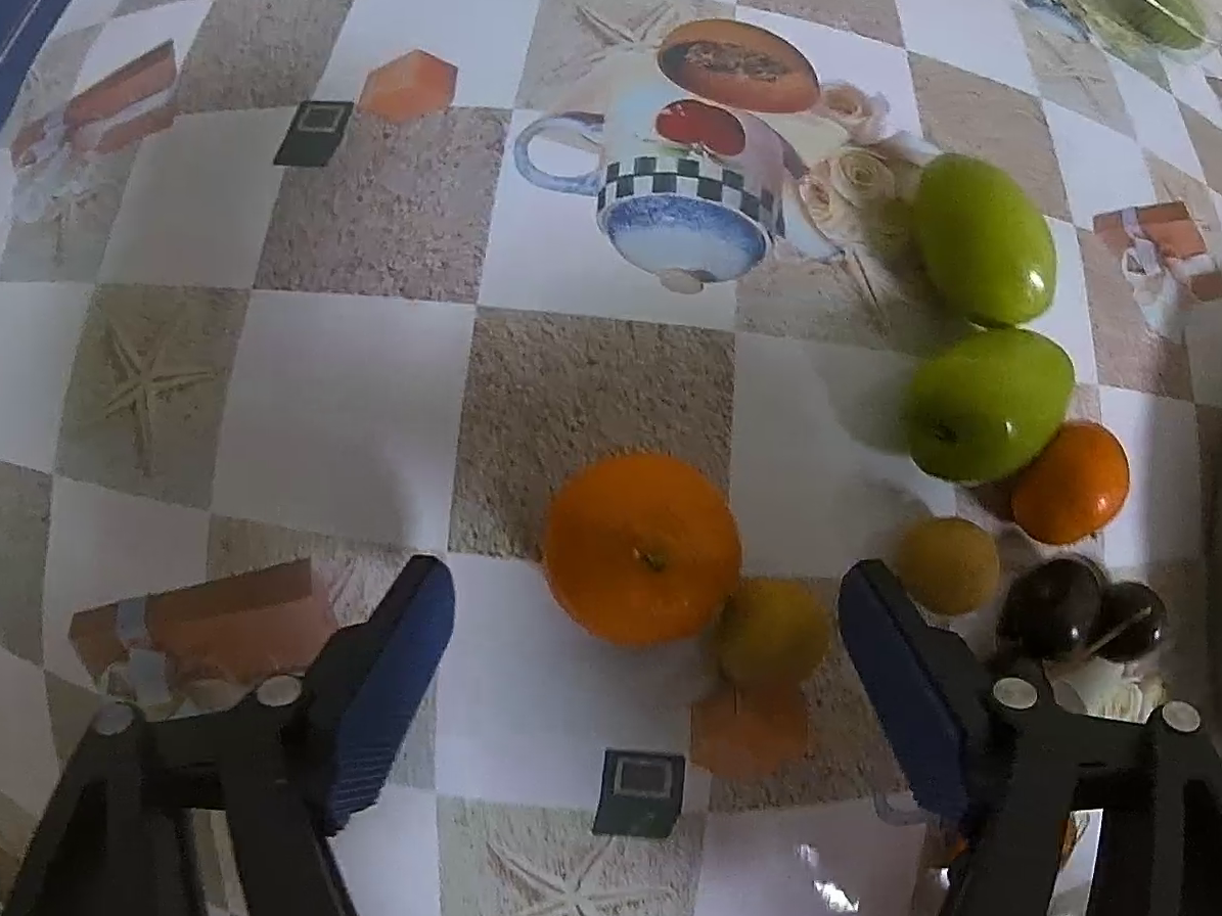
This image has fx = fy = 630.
[request] Cutting the photo along a vertical line between the larger orange at column 639, row 549 and the small yellow fruit at column 946, row 562, which half, left or right, would the small yellow fruit at column 946, row 562 end up in?
[reply] right
[request] Would choosing the small yellow fruit at column 946, row 562 be an error if the request was for whichever of the small yellow fruit at column 946, row 562 and the larger orange at column 639, row 549 is further right in the image?
[reply] no
